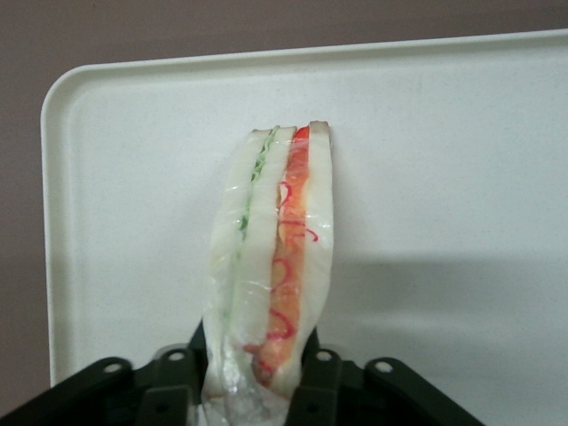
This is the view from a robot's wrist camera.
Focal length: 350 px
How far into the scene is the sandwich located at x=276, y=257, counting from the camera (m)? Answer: Maybe 0.13 metres.
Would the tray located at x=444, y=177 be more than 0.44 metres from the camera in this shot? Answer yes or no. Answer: No
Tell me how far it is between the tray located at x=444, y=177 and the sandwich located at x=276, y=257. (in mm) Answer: ~121 millimetres
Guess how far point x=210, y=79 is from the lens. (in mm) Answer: Close to 213 millimetres.
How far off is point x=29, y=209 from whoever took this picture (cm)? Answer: Close to 23 centimetres.
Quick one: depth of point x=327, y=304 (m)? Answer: I'd say 0.21 metres.
